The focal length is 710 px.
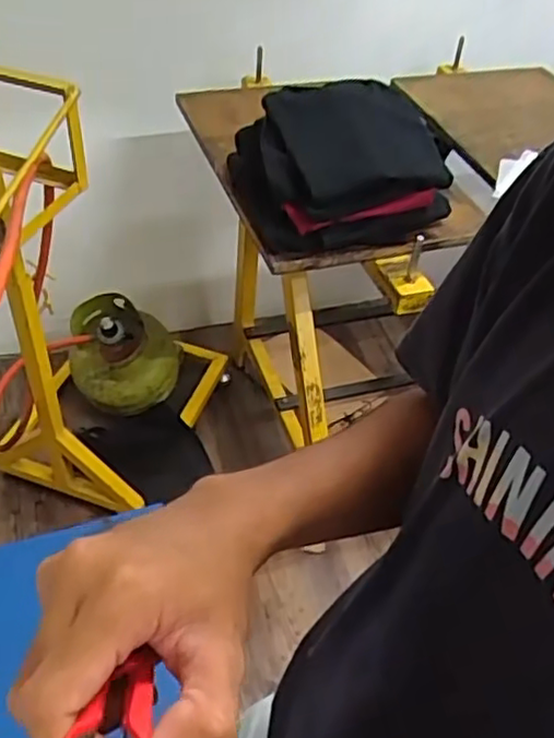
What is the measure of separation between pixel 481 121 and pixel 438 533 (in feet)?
4.512

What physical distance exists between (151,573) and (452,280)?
0.244 meters

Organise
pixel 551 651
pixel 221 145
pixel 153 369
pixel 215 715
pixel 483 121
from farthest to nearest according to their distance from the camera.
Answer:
pixel 153 369 > pixel 483 121 > pixel 221 145 > pixel 551 651 > pixel 215 715

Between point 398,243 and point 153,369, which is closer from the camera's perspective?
point 398,243

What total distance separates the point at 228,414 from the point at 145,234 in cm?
53.9

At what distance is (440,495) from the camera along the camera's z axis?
0.329 m

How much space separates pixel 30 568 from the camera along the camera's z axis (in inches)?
30.99

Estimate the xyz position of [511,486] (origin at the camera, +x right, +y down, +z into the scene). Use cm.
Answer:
(9.3, 4.6, 27.9)

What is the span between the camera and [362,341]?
2201 mm

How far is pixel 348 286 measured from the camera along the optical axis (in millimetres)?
2146

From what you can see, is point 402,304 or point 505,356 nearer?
point 505,356

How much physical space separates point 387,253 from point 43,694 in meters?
0.996

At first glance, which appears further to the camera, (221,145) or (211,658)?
(221,145)

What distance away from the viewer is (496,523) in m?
0.284

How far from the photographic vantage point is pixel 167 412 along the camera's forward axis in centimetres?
179.3

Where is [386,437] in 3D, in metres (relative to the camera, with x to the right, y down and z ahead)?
(0.066, 0.041, 0.429)

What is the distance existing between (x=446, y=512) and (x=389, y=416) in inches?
5.17

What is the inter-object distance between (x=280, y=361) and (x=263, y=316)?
206 millimetres

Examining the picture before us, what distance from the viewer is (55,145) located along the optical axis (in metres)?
0.975

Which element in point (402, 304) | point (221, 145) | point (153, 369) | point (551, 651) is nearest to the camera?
point (551, 651)

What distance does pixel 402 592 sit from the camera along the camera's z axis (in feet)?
1.154

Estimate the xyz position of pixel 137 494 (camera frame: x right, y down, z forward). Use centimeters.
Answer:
(-32.1, 28.7, 161.8)

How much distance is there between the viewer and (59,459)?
162.2cm
